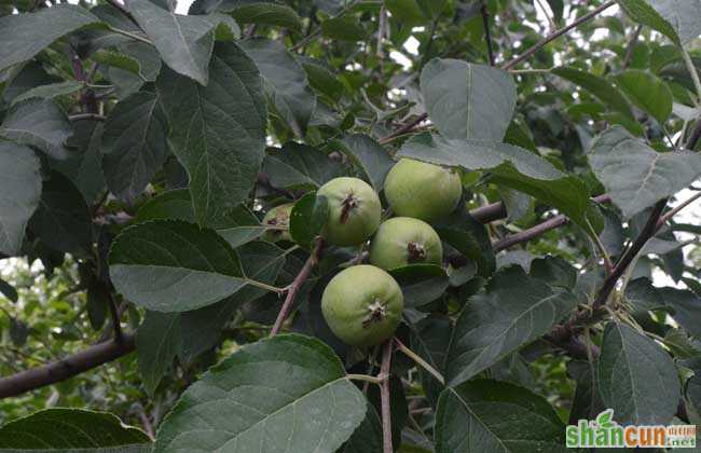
> The twig near <538, 229> farther than the apple cluster near <390, 243> by in mm?
144mm
> Judge whether the green leaf near <506, 170> lies more than 200mm away from the camera. (yes/no)
yes
> How far off is the unripe apple near <362, 305> from whoever took this picture in mm?
472mm
